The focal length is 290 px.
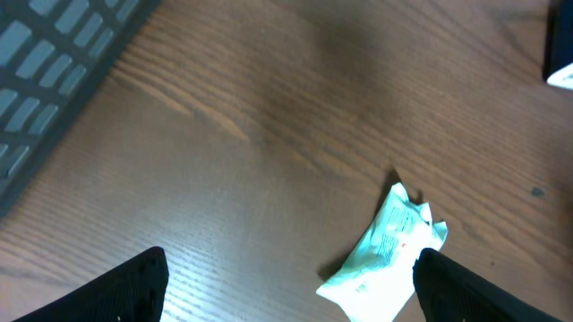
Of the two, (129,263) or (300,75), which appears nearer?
(129,263)

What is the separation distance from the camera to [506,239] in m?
0.314

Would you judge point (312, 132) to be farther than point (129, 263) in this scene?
Yes

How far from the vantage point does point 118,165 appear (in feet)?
0.888

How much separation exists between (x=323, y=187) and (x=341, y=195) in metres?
0.020

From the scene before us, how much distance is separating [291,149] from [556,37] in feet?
1.099

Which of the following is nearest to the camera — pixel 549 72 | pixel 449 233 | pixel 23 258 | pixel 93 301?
pixel 93 301

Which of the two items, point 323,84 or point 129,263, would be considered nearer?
point 129,263

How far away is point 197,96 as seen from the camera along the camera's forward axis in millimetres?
285

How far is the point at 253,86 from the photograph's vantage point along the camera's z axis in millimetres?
292

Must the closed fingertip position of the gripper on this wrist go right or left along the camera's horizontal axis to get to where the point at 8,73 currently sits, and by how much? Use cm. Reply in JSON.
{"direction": "left", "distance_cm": 15.9}

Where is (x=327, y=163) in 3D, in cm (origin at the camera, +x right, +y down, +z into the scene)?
(3.9, 0.2, 29.6)

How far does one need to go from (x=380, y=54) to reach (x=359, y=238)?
197mm

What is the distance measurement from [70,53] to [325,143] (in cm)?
22.0

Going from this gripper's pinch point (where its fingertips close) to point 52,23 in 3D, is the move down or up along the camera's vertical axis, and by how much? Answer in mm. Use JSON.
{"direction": "up", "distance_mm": 116}

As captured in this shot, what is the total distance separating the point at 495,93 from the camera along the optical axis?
0.327m

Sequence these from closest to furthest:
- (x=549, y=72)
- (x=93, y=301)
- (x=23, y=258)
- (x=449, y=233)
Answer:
1. (x=93, y=301)
2. (x=23, y=258)
3. (x=449, y=233)
4. (x=549, y=72)

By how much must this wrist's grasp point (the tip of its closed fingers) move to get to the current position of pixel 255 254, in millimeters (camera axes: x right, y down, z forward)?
(-31, 56, 185)

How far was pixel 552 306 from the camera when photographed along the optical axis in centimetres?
31.5

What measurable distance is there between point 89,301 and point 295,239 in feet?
0.766

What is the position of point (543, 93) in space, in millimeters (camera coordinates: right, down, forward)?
(296, -79, 334)

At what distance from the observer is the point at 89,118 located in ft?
0.887

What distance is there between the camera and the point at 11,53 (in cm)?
15.9

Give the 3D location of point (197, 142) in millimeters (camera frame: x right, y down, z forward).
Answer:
(-88, -18, 281)

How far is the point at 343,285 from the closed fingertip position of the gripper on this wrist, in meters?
0.193

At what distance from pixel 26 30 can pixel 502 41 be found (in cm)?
43.4

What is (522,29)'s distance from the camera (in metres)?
0.338
